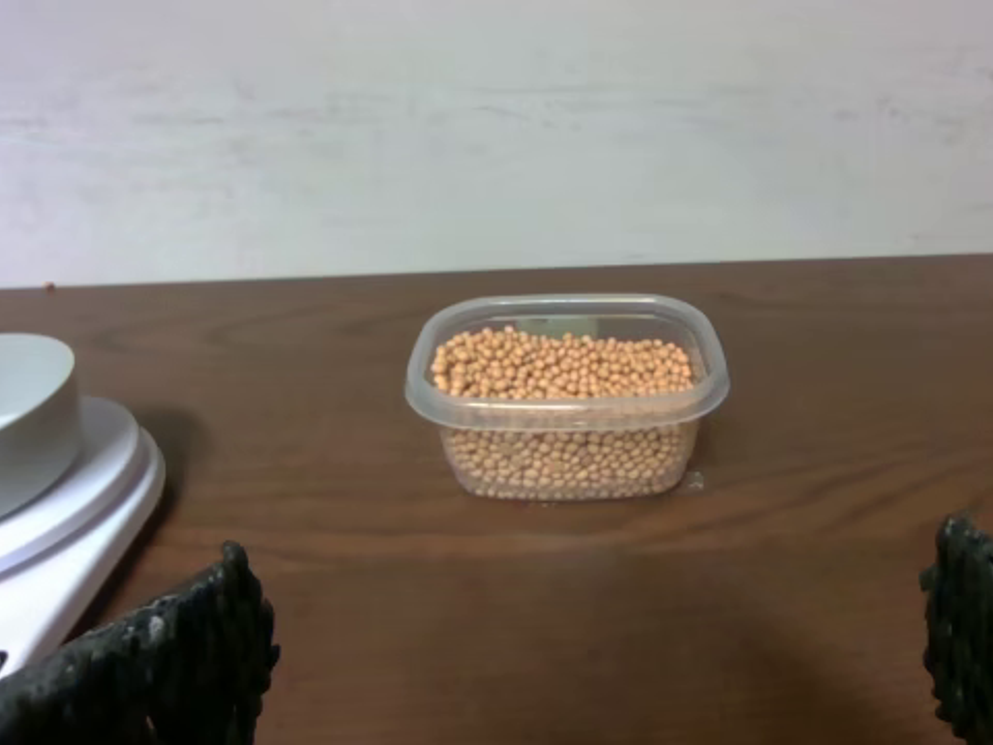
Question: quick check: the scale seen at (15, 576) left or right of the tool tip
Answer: left

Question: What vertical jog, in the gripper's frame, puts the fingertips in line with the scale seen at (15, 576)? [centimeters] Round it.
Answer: down by 13 cm

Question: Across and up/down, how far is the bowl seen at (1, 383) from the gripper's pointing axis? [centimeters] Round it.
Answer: left by 30 cm; down by 8 cm

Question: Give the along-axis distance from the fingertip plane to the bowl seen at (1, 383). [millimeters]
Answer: 232 mm

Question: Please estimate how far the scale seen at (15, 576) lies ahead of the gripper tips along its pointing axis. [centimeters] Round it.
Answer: 15 cm

